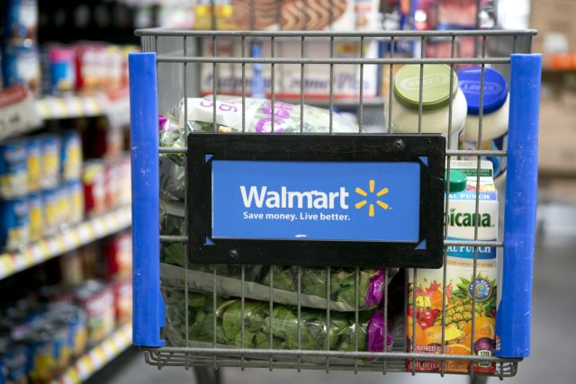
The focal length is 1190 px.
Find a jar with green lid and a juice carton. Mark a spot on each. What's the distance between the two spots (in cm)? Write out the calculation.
Jar with green lid: at (429, 102), depth ≈ 131.6 cm
Juice carton: at (460, 279), depth ≈ 130.8 cm
Gap across the image ≈ 19.8 cm
Depth gap = 131.6 − 130.8 = 0.8 cm
Distance = √(gap across the image² + depth gap²) = √(19.8² + 0.8²) = 19.8 cm
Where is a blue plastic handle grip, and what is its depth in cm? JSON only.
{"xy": [519, 208], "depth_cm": 126.7}
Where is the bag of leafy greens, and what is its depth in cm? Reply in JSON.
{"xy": [263, 275], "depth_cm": 133.0}
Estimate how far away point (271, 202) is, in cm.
129.0
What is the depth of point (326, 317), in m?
1.33
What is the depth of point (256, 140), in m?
1.29
